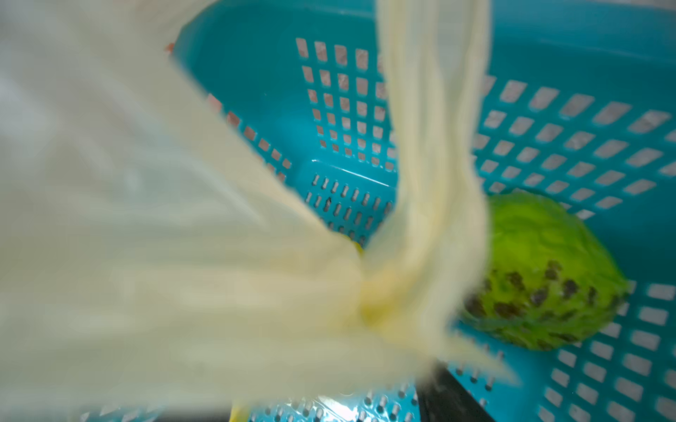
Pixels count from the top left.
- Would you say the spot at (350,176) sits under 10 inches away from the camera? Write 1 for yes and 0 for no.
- 1
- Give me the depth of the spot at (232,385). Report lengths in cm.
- 8.7 centimetres
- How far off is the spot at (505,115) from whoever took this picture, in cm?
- 10.1 centimetres
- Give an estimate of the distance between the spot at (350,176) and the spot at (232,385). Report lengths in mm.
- 149 millimetres
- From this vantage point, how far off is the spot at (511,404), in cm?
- 14.5 centimetres
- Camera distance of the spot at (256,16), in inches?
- 4.1 inches
